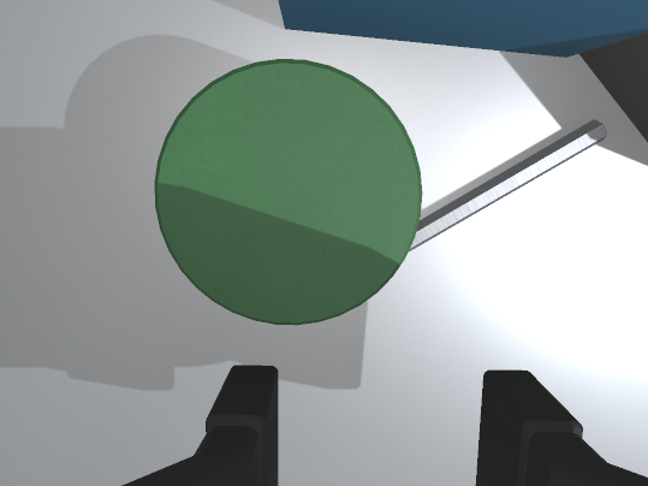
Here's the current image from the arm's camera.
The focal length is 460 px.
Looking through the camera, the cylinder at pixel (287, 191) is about 7.4 centimeters away.
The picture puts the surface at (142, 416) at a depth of 12.0 centimeters.
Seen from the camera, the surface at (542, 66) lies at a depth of 10.4 centimeters.
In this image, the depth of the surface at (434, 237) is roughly 11.2 centimeters.
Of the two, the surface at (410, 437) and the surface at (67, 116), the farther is the surface at (410, 437).
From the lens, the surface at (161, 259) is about 11.1 centimeters away.
